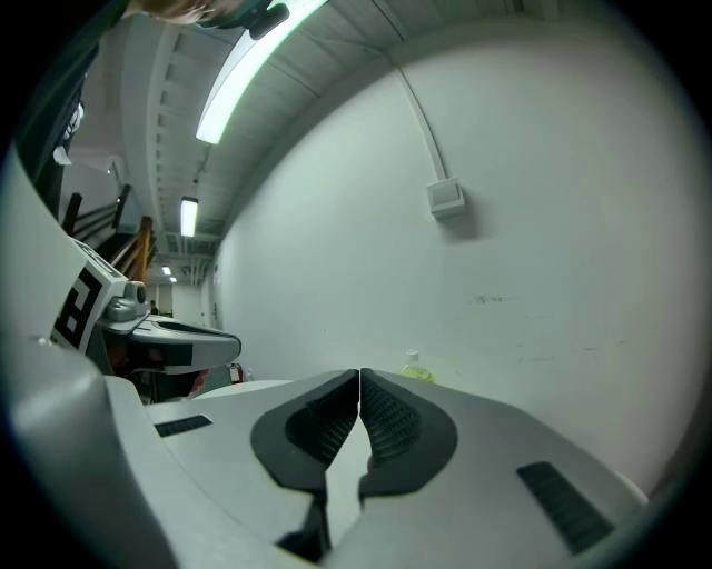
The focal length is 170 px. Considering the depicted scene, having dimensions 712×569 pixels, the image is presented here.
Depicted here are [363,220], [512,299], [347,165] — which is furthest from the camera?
[347,165]

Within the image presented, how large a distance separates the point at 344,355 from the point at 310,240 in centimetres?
53.5

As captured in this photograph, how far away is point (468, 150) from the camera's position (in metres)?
0.35

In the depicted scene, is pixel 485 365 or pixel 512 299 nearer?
pixel 512 299

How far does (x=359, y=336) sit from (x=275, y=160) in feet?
5.19

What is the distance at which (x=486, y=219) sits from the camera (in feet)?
1.14

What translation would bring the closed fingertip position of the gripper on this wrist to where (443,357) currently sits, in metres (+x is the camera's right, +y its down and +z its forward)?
(0.230, 0.142, 0.300)

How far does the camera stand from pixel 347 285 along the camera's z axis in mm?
620

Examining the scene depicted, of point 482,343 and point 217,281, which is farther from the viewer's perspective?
point 217,281

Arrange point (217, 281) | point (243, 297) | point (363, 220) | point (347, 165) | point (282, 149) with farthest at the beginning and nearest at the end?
point (217, 281) → point (243, 297) → point (282, 149) → point (347, 165) → point (363, 220)

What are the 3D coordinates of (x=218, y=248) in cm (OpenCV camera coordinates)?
(-274.6, -71.2, 266.3)

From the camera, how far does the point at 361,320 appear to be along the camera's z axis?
578mm

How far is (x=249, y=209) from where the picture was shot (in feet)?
4.85

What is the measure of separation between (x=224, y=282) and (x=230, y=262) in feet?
1.74

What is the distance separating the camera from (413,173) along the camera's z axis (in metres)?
0.46

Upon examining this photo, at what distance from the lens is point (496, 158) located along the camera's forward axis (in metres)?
0.31

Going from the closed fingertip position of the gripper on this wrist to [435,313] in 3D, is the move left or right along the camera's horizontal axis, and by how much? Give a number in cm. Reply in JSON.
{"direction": "right", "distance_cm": 20.9}

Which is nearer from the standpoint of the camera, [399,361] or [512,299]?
[512,299]

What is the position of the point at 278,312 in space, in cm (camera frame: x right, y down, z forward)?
(-49.7, 17.0, 96.0)

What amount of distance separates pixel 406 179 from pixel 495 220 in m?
0.30

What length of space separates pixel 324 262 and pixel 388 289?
0.33m

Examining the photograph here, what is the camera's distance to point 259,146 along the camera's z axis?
4.139 feet

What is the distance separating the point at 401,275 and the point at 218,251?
358.2cm

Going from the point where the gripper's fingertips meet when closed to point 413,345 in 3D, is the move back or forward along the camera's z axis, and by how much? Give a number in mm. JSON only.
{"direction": "forward", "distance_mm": 354}

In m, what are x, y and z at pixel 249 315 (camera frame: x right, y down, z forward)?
(-0.976, 0.266, 1.321)

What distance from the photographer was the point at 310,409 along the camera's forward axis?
0.06 metres

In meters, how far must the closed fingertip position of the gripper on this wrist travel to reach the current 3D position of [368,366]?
0.50
